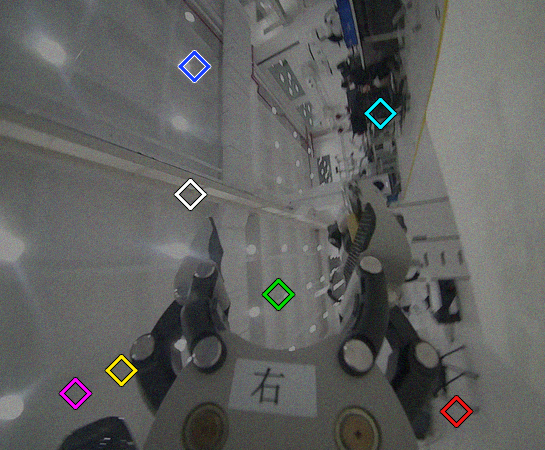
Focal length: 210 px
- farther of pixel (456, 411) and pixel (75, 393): pixel (456, 411)
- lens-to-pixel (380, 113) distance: 13.5 feet
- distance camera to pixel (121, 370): 7.6 feet
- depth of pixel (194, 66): 11.6 feet
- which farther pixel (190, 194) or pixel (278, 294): pixel (278, 294)
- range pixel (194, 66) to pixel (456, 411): 23.0 feet
